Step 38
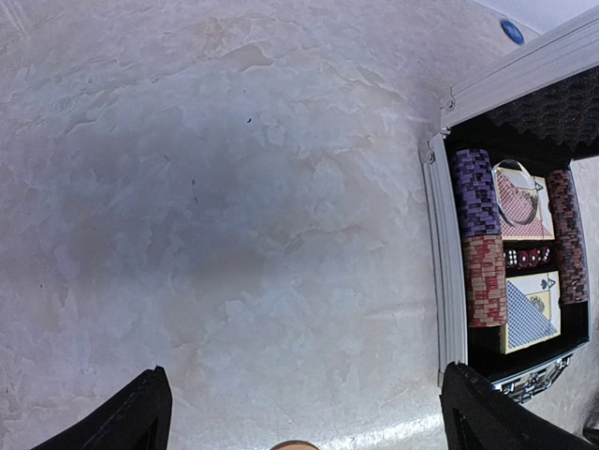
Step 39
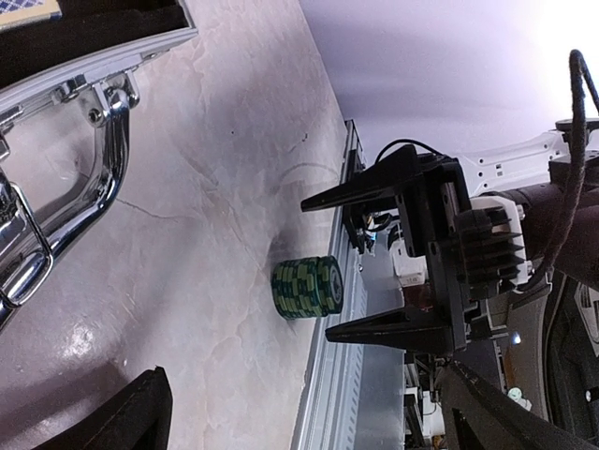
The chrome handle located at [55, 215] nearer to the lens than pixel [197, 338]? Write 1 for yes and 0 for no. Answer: 1
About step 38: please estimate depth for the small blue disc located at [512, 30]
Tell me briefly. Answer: That's 0.382 m.
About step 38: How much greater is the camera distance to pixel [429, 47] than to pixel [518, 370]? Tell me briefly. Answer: 0.096 m, approximately.
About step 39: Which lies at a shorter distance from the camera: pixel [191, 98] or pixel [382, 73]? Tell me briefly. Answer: It looks like pixel [191, 98] is nearer.
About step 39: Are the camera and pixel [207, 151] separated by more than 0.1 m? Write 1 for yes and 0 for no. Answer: 1
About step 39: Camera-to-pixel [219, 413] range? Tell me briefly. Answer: The depth is 0.133 m.
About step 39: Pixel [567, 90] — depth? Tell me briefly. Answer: About 0.485 m from the camera.
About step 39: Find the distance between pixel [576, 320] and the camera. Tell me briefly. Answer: It's roughly 2.471 m from the lens.
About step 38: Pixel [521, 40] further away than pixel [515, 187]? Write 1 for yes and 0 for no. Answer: 1
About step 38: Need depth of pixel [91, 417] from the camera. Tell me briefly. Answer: Maybe 0.060 m.
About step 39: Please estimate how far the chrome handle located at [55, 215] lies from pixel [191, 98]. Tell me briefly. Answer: 0.105 m or so.
